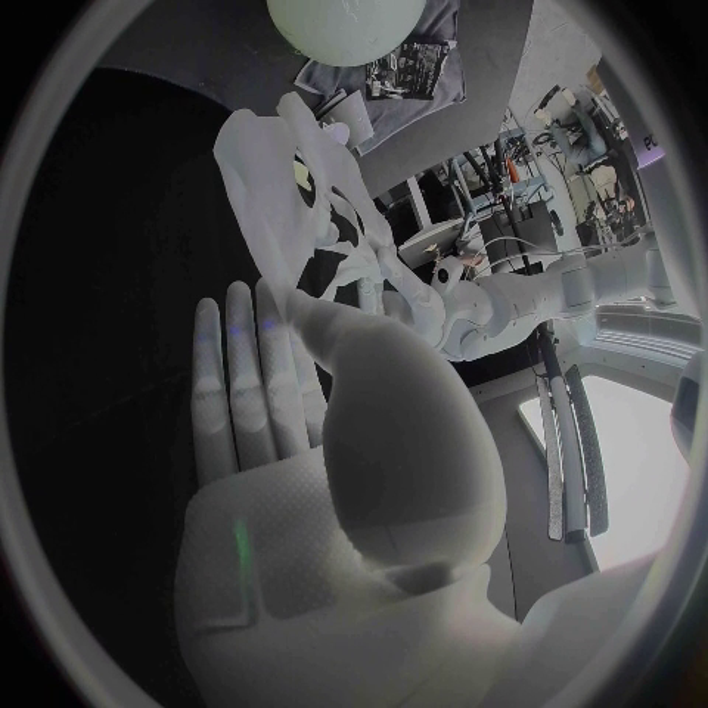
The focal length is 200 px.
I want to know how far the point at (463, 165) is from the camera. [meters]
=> 1.106
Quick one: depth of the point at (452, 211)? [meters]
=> 1.429
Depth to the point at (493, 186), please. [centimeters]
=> 55.9
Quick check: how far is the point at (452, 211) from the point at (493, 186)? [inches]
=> 40.8
